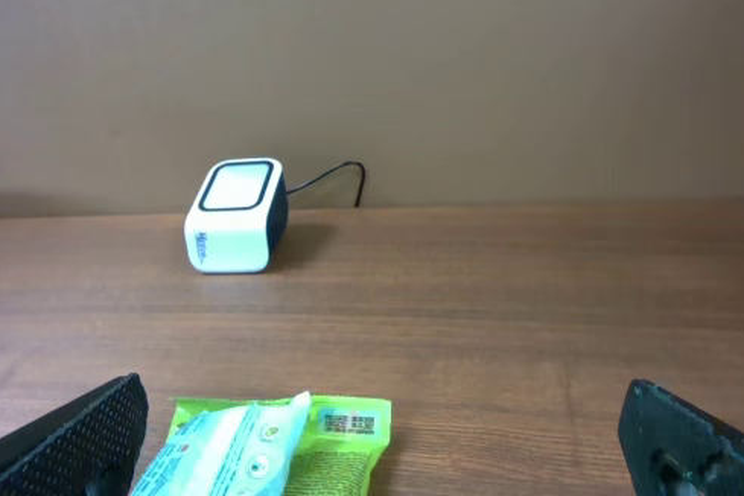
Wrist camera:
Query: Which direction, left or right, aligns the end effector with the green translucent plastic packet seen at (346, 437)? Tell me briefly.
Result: From what I can see, left.
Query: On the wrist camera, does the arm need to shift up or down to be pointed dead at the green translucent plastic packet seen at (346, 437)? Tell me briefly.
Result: Down, in its own frame.
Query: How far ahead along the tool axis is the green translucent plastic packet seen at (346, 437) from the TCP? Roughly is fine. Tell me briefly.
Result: About 14 cm, forward only.
